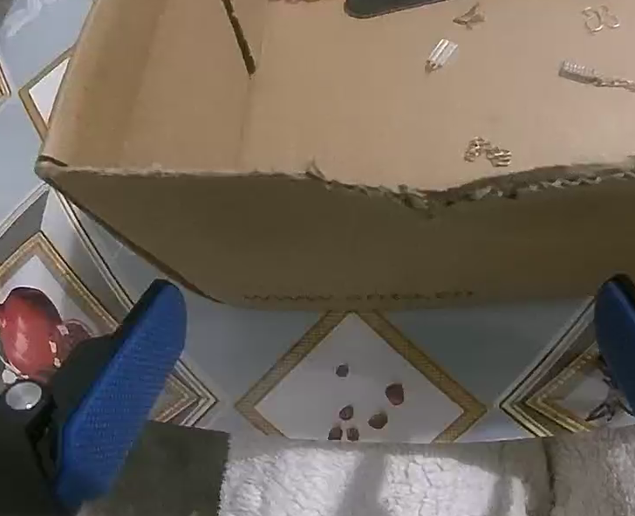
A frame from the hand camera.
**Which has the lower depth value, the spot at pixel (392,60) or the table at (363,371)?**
For the spot at pixel (392,60) versus the table at (363,371), closer to the camera is the table at (363,371).

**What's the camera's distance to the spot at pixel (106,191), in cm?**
From the viewpoint of this photo, the spot at pixel (106,191) is 11 cm away.

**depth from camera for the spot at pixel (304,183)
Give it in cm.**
From the lens, the spot at pixel (304,183) is about 9 cm away.

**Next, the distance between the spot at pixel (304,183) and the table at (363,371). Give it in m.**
The 3D distance between the spot at pixel (304,183) and the table at (363,371) comes to 0.12 m.

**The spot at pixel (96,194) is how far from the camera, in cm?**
From where the picture was taken, the spot at pixel (96,194) is about 11 cm away.

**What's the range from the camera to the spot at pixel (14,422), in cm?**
In camera coordinates, the spot at pixel (14,422) has a depth of 7 cm.

